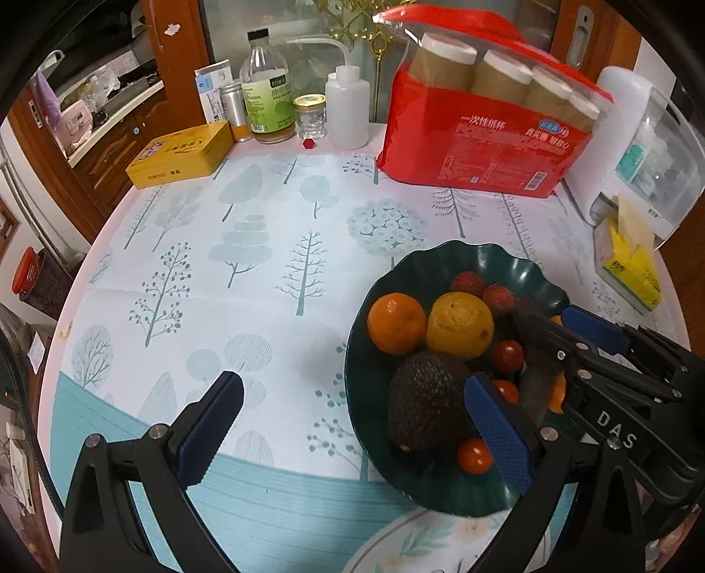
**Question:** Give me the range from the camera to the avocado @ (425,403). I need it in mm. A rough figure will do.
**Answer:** 147 mm.

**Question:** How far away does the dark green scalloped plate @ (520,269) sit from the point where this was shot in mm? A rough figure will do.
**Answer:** 235 mm.

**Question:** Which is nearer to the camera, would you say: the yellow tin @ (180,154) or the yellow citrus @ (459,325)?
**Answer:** The yellow citrus.

